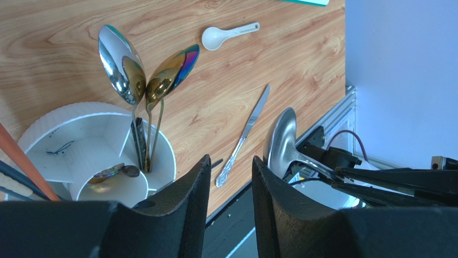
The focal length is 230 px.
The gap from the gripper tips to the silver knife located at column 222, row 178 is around 0.326 meters.
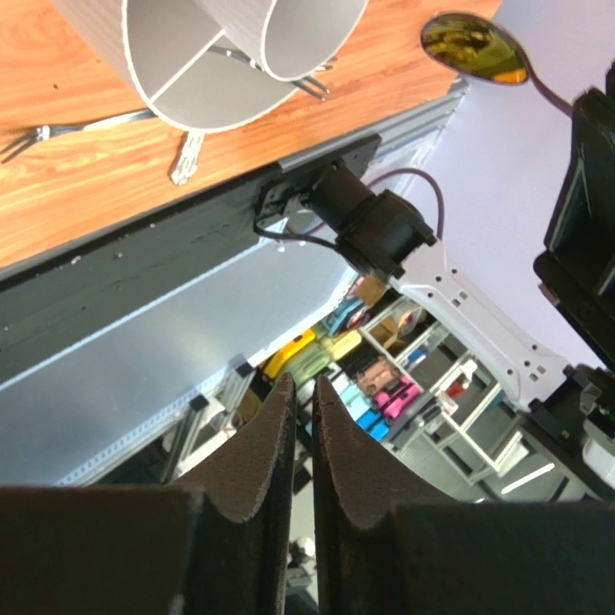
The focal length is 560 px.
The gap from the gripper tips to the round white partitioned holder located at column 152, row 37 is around 0.158 meters.
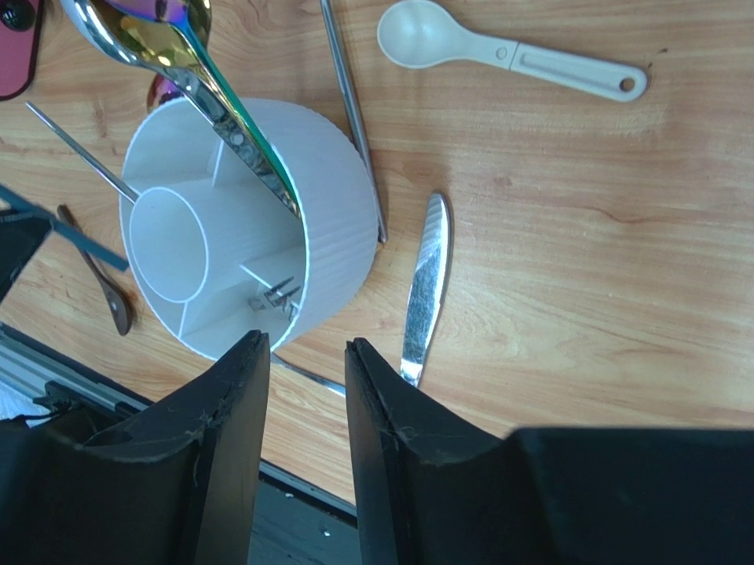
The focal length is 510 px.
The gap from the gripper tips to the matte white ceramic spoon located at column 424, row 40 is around 0.197 meters.
